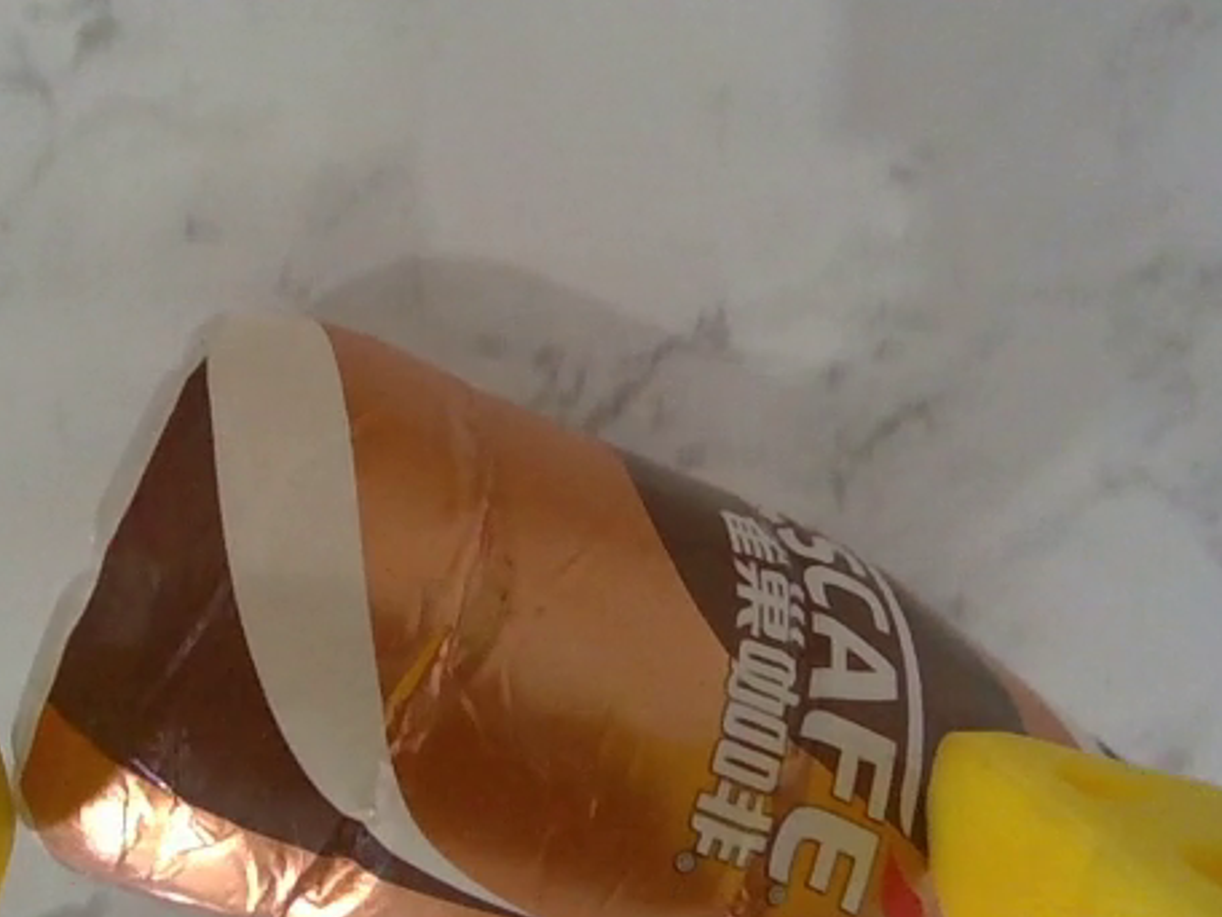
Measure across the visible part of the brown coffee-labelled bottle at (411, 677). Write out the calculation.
Real span ~ 7.8 cm
Edges: (102, 555), (932, 884)
Span in pixels = sqrt((932 - 102)**2 + (884 - 555)**2) = 893 px
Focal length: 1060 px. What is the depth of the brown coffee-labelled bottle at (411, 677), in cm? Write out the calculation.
Distance = focal length * real span / span in pixels = 1060 * 7.8 / 893 = 9.3 cm
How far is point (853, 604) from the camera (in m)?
0.103
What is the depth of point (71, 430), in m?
0.134
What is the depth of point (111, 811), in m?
0.084
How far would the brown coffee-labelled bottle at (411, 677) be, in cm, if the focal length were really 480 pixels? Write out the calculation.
Distance = focal length * real span / span in pixels = 480 * 7.8 / 893 = 4.2 cm
